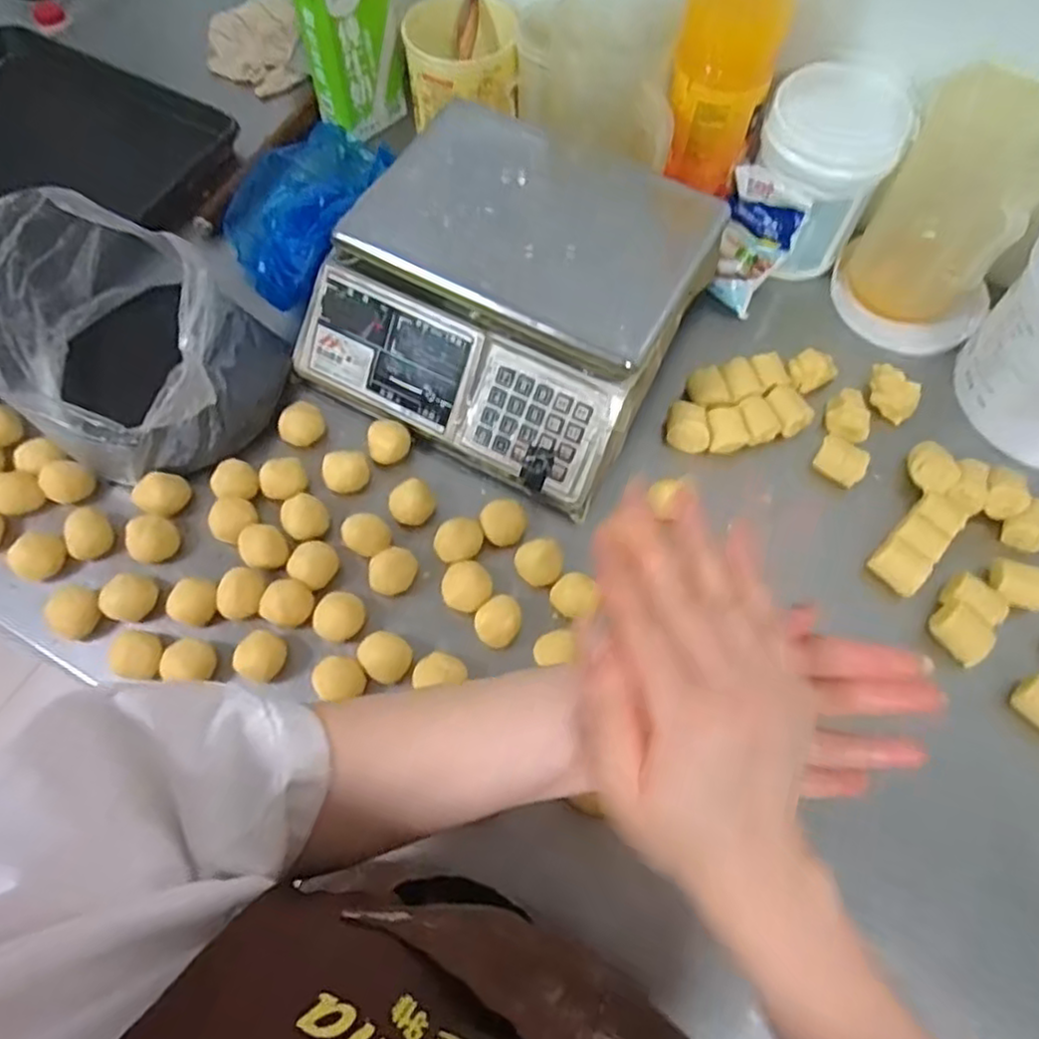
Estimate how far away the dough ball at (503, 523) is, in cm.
65.7
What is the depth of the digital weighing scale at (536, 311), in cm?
69.7
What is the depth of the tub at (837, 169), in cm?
73.4
